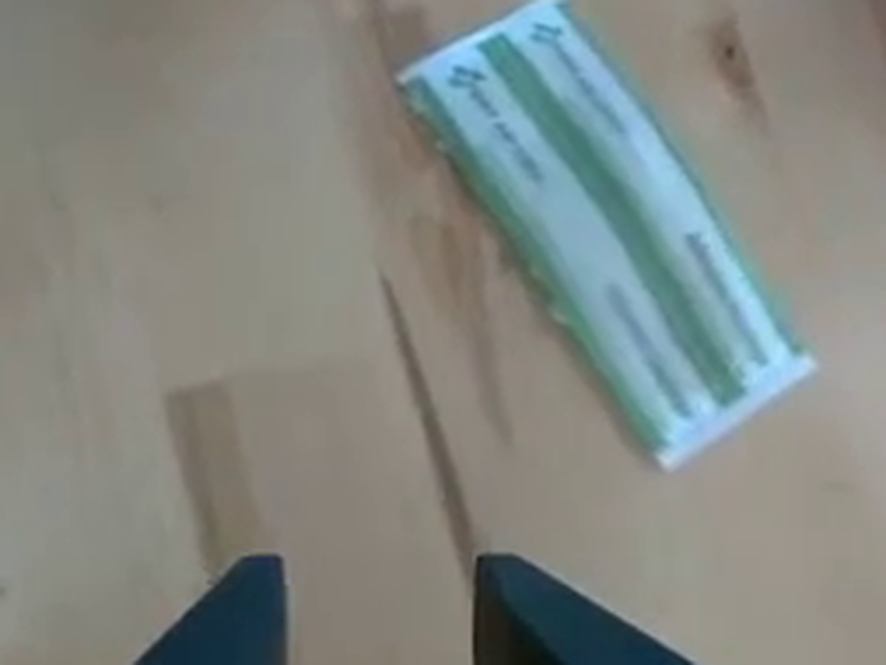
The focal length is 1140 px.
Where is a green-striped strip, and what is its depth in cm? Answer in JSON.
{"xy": [604, 222], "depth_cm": 21.3}
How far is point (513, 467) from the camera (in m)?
0.20
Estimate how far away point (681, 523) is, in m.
0.21
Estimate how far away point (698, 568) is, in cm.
20.6
